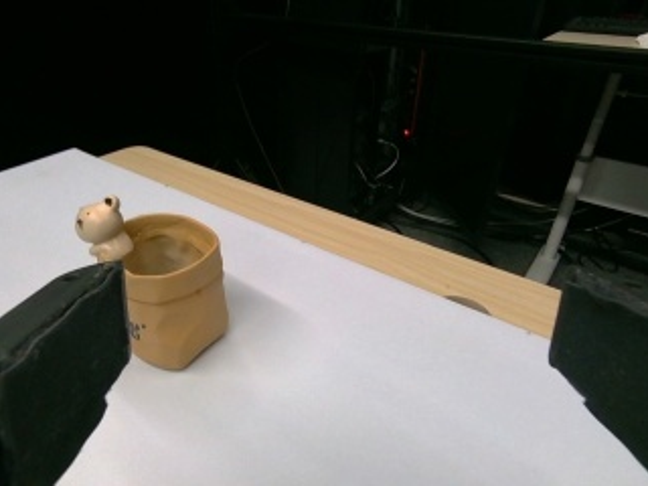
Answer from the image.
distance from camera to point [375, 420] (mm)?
254 millimeters.
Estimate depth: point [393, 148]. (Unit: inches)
65.5 inches.
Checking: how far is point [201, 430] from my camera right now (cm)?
24.3 centimeters.
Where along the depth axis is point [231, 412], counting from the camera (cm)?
25.4 centimeters.
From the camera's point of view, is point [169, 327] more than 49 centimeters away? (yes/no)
No.
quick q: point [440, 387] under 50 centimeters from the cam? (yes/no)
Yes.
